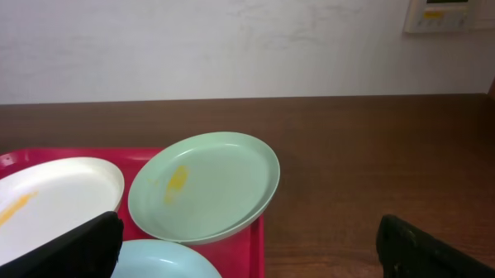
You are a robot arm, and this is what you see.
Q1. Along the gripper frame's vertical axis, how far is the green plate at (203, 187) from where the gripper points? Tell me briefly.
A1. It's 14 cm down.

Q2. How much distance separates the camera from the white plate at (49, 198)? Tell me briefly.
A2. Estimated at 35 cm.

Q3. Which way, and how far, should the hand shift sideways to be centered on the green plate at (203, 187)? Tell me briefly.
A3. 6 cm to the left, more or less.

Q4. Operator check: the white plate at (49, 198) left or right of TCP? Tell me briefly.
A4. left

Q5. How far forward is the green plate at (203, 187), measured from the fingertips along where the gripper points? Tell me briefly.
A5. Around 21 cm forward.

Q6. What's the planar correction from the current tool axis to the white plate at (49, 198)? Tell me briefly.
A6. You'd move 26 cm to the left and 16 cm down.

